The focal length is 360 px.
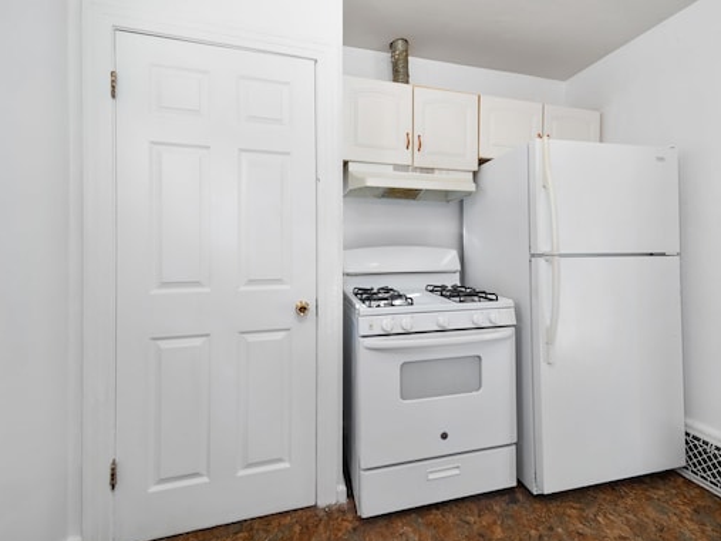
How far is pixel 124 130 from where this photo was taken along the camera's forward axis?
59.3 inches

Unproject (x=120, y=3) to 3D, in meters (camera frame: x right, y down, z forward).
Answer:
(-0.96, -1.08, 1.47)

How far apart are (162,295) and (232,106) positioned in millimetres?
865

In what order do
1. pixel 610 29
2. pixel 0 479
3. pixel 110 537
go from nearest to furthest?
pixel 0 479
pixel 110 537
pixel 610 29

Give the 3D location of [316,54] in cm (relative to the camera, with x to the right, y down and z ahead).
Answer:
(-20, -101, 164)

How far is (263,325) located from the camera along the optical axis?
1667 millimetres

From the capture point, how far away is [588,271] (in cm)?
164

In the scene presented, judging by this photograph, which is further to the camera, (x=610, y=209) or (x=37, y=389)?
(x=610, y=209)

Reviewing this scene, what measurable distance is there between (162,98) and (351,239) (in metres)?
1.25

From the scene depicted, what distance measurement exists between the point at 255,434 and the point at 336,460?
396 mm

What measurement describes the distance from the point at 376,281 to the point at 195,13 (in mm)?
1610

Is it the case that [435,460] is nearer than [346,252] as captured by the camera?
Yes

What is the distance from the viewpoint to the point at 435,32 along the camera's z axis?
2.11 m

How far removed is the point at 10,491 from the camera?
126cm

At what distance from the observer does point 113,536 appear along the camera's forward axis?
1579mm

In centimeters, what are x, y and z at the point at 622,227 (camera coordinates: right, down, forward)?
(132, -22, 166)

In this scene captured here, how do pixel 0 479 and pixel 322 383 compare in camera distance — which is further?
pixel 322 383

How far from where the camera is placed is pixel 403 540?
1.53 metres

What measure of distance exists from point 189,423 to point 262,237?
847mm

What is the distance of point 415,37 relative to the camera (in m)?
2.18

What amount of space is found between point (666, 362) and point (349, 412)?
65.5 inches

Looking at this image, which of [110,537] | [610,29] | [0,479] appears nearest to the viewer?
[0,479]

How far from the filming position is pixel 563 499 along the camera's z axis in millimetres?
1706
